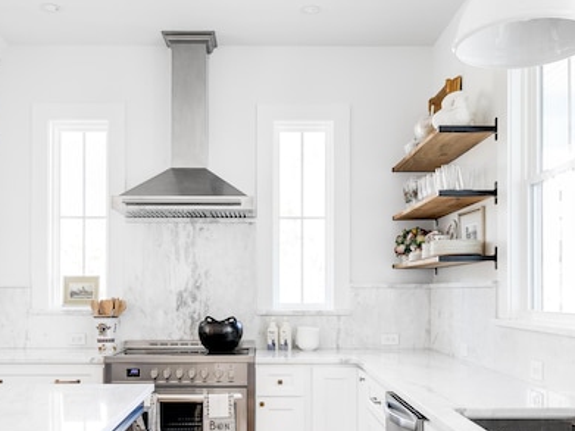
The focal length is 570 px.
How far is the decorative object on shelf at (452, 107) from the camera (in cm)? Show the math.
Endpoints: (431, 117), (473, 116)
Actual size: about 22.7 cm
Apparent size = sqrt((473 - 431)^2 + (117 - 116)^2) = 42 px
Distance from the camera = focal length * actual size / apparent size = 570 * 22.7 / 42 = 308.1 cm
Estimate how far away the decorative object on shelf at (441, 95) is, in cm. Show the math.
Endpoints: (427, 108), (462, 77)
Actual size: about 28.5 cm
Apparent size = sqrt((462 - 427)^2 + (108 - 77)^2) = 47 px
Distance from the camera = focal length * actual size / apparent size = 570 * 28.5 / 47 = 345.6 cm
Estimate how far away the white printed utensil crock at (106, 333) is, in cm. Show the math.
Endpoints: (106, 316), (106, 355)
Actual size: about 25.8 cm
Apparent size = 355 - 316 = 39 px
Distance from the camera = focal length * actual size / apparent size = 570 * 25.8 / 39 = 377.1 cm
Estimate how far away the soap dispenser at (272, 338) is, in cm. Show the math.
Endpoints: (272, 320), (272, 350)
Actual size: about 20.5 cm
Apparent size = 350 - 320 = 30 px
Distance from the camera = focal length * actual size / apparent size = 570 * 20.5 / 30 = 389.5 cm
